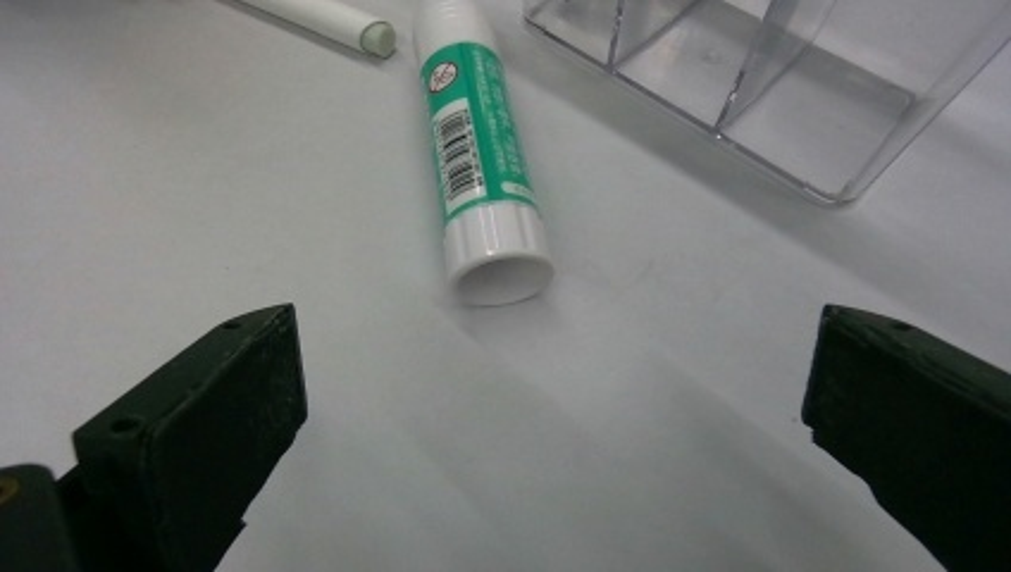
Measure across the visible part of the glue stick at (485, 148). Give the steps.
True size ≈ 2.1 cm
Opposite edges: (435, 157), (518, 143)
Size in the image = sqrt((518 - 435)^2 + (157 - 143)^2) = 84 px
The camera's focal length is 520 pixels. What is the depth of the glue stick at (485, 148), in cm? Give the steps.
Depth = focal length * true size / size in the image = 520 * 2.1 / 84 = 13.0 cm
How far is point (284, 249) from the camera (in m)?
0.146
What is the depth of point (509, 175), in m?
0.125
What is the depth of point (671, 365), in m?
0.127
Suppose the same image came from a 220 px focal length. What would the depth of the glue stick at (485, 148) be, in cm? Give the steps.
Depth = focal length * true size / size in the image = 220 * 2.1 / 84 = 5.5 cm
